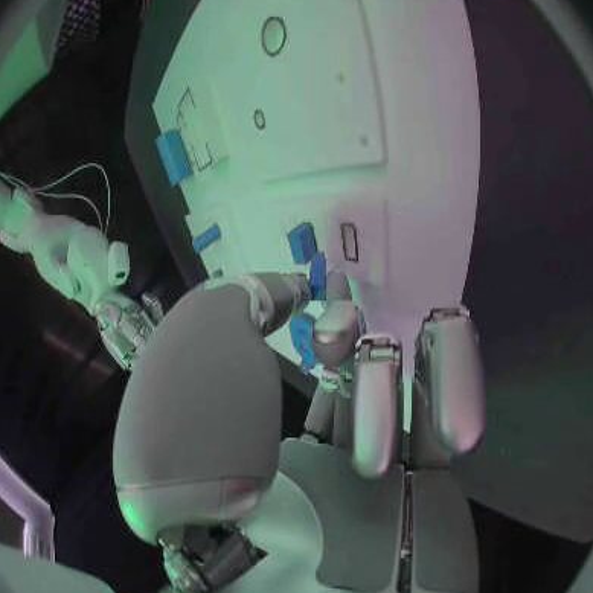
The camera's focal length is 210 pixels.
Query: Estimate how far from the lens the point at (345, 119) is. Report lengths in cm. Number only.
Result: 10.0
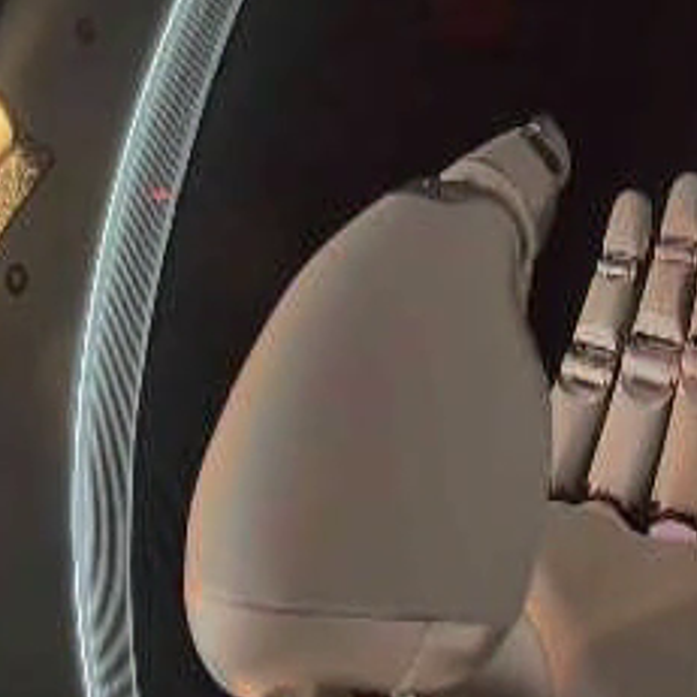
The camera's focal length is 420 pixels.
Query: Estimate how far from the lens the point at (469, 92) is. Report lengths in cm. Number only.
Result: 65.5
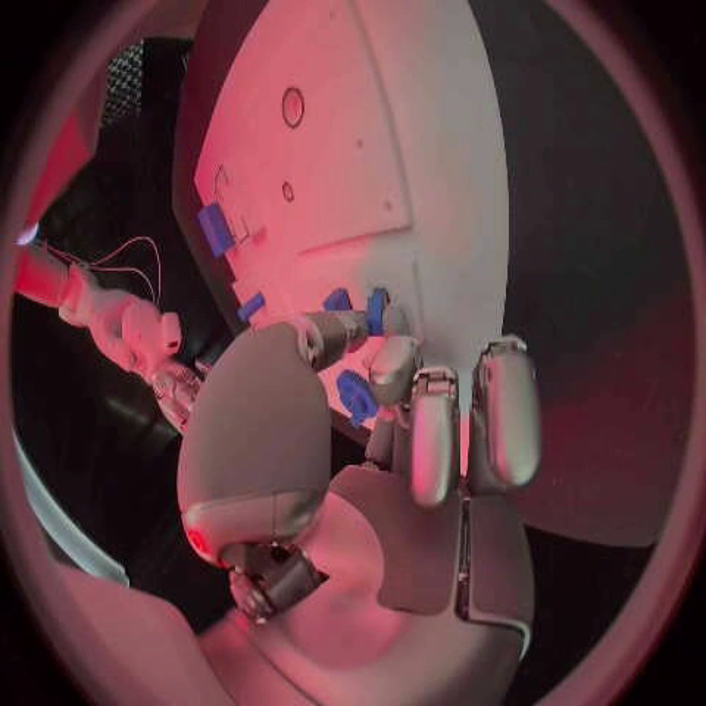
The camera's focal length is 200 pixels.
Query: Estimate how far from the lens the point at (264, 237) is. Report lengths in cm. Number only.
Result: 18.1
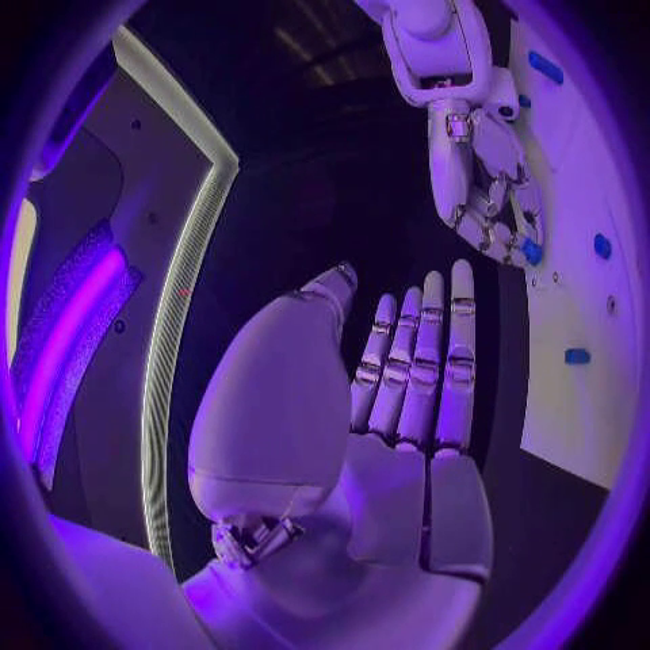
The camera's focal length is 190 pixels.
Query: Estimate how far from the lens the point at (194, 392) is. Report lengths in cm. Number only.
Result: 81.5
